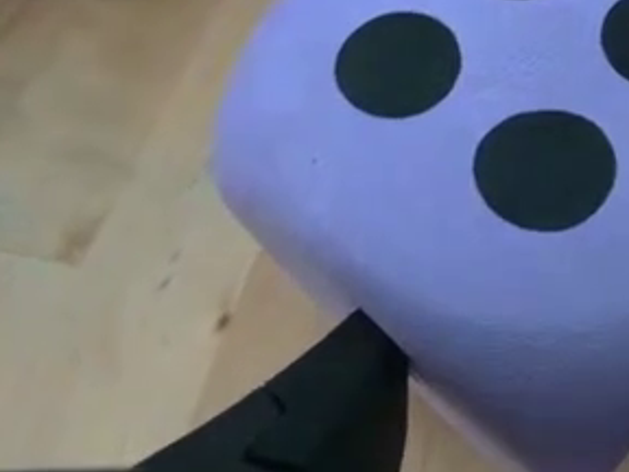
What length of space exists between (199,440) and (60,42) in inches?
8.60

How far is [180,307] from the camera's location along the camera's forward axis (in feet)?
0.647

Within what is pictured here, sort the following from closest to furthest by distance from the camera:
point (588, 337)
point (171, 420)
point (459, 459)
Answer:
point (588, 337) → point (459, 459) → point (171, 420)

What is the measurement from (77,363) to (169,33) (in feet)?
0.368

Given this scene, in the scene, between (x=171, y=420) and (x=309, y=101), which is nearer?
(x=309, y=101)

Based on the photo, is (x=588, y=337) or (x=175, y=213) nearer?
(x=588, y=337)

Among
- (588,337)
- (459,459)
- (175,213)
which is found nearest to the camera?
(588,337)

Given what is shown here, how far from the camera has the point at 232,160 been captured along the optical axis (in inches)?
3.57

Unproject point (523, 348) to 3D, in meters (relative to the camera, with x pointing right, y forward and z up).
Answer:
(0.021, 0.071, -0.012)

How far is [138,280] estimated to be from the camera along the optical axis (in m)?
0.204

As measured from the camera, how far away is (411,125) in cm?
8.0

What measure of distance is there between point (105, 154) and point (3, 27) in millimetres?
74

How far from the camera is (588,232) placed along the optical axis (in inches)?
2.75

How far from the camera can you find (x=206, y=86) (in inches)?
9.15

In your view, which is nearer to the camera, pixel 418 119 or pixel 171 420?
pixel 418 119

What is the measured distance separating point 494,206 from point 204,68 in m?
0.178

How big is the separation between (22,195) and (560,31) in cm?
18.5

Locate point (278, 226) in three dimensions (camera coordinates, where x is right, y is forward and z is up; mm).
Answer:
(-4, 86, 1)

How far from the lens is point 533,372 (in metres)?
0.072

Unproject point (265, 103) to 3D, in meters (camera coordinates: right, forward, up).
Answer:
(-0.006, 0.088, 0.016)

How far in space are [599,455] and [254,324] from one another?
120 millimetres

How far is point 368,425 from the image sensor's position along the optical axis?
3.13 inches

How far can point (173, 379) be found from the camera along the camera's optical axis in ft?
0.618
